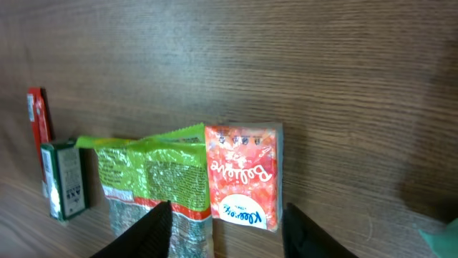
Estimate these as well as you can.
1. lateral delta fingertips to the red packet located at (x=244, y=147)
right by 1.1 cm
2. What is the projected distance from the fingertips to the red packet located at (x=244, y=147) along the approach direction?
6.1 cm
